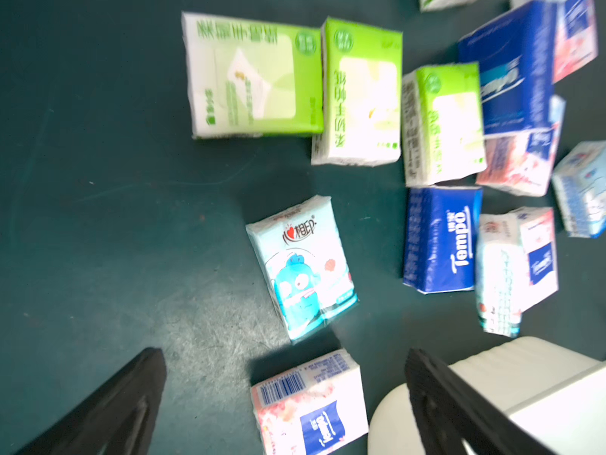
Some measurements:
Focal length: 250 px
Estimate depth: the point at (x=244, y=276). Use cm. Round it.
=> 17 centimeters
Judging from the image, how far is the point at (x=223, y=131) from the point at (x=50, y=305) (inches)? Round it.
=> 5 inches
